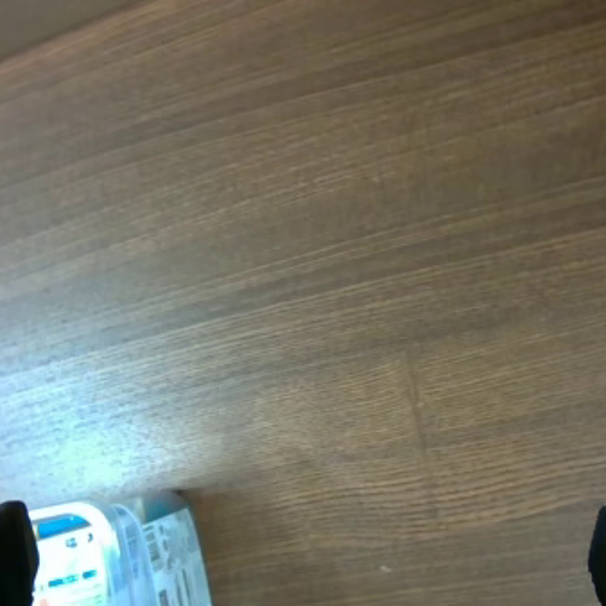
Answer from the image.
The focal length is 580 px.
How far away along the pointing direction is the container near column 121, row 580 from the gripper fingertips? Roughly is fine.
12 cm
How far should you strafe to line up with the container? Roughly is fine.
10 cm left
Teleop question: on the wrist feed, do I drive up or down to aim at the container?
down
